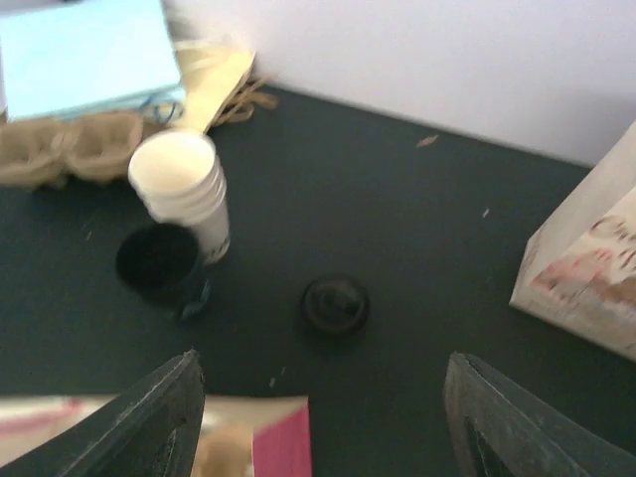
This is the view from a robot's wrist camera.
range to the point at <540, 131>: 24.5 inches
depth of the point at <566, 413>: 16.6 inches
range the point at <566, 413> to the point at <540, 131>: 16.8 inches
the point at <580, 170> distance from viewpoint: 24.4 inches
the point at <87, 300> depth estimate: 19.3 inches
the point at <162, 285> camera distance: 18.8 inches
